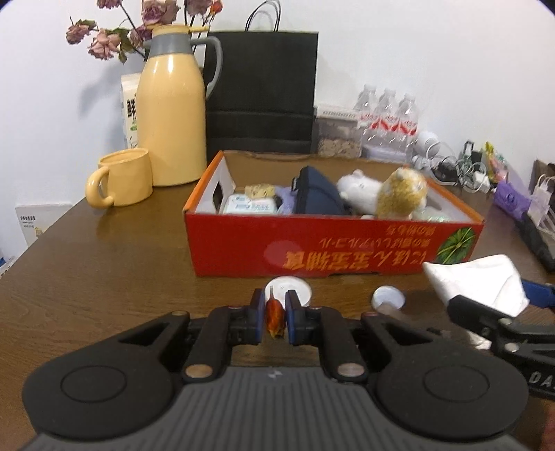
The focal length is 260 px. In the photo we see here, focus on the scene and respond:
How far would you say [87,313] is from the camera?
18.3cm

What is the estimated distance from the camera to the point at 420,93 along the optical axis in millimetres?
594

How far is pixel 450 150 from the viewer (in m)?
0.68

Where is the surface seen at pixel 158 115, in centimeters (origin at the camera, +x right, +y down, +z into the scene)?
(-20.4, -20.1, 38.4)

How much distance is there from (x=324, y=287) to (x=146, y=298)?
16.7cm

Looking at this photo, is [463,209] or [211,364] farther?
[463,209]

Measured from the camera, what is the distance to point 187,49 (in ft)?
1.20

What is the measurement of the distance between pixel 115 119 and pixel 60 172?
1.040 ft

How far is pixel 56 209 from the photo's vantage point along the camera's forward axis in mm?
719

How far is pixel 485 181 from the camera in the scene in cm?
59.6

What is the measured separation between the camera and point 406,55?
53.8 centimetres

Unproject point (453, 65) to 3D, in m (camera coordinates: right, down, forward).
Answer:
(0.550, -0.516, 0.534)

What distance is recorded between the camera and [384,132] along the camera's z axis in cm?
60.9

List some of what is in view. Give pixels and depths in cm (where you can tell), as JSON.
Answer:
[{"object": "yellow mug", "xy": [119, 182], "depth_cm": 35.3}, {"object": "white round disc", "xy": [295, 288]}, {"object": "yellow thermos jug", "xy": [169, 118], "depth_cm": 39.2}, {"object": "red cardboard box", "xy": [332, 249], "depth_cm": 23.0}, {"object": "wooden table", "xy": [103, 271], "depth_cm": 23.5}]

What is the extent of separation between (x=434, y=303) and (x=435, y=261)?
2.13 inches

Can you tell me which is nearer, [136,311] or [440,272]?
[440,272]

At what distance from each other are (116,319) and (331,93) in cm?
67.6

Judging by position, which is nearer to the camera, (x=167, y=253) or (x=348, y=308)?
(x=348, y=308)
